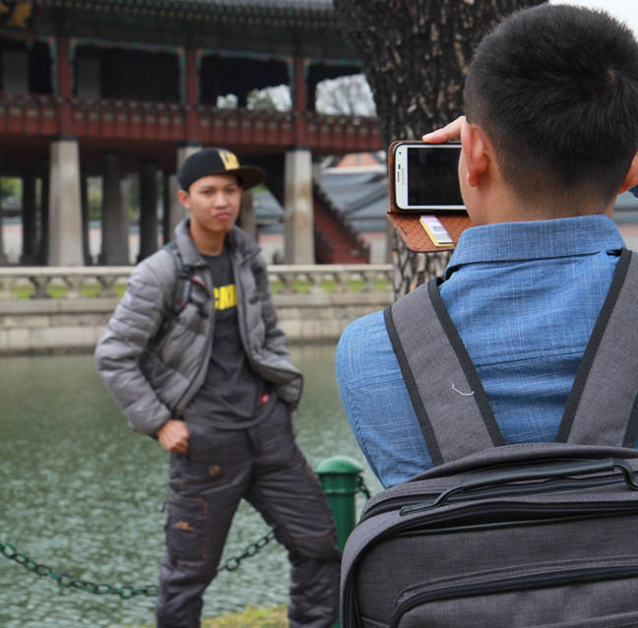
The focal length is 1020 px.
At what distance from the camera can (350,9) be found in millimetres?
3461

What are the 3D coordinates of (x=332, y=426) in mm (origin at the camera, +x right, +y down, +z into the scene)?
(114, 967, 8781)

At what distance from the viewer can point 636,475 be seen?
1.14 meters

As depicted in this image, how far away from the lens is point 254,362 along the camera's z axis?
336 cm

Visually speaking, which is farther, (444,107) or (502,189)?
(444,107)

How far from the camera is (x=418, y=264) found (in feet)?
11.1

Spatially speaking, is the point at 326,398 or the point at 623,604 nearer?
the point at 623,604

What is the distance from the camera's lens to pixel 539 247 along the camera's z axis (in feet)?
4.06

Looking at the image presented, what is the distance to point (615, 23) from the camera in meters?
1.22

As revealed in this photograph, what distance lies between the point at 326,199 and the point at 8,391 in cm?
1441

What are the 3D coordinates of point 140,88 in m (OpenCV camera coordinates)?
(-4.10, -5.19, 23.50)

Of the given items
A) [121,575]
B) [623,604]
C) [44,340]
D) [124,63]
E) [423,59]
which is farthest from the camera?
[124,63]

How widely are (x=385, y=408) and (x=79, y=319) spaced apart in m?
15.4

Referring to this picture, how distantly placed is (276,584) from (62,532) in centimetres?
139

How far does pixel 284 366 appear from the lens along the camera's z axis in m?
3.41

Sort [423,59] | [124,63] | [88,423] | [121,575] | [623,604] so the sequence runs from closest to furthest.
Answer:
[623,604]
[423,59]
[121,575]
[88,423]
[124,63]

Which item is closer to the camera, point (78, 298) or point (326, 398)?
point (326, 398)

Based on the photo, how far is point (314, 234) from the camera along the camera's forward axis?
78.5ft

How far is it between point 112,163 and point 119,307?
2192 cm

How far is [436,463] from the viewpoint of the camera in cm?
121

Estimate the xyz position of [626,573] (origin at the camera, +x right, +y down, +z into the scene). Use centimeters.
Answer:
(34, 29, 113)

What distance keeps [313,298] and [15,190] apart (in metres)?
34.0

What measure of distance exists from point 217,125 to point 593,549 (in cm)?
2105
